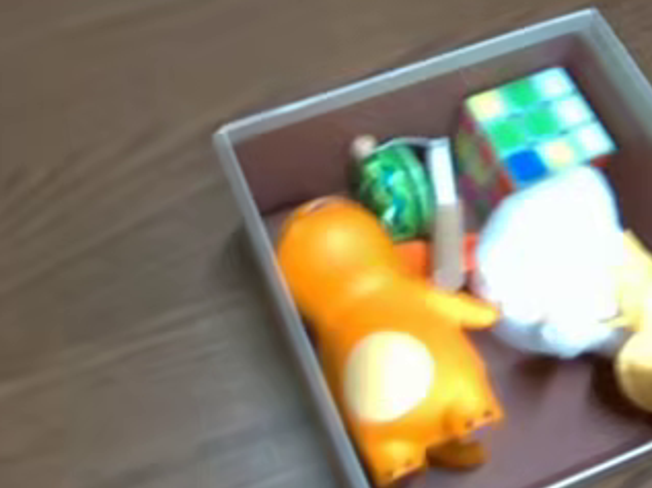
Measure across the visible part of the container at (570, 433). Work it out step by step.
Physical size ≈ 21.9 cm
Edge pixels: (438, 57), (608, 470)
Size in the image = √((608 - 438)² + (470 - 57)²) = 447 px
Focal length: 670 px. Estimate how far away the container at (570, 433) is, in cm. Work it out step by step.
Distance = focal length · physical size / size in the image = 670 · 21.9 / 447 = 32.8 cm
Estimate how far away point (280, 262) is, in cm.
31.2
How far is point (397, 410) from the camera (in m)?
0.273
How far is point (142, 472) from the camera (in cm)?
33.1
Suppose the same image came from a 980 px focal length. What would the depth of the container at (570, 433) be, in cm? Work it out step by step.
Distance = focal length · physical size / size in the image = 980 · 21.9 / 447 = 48.0 cm
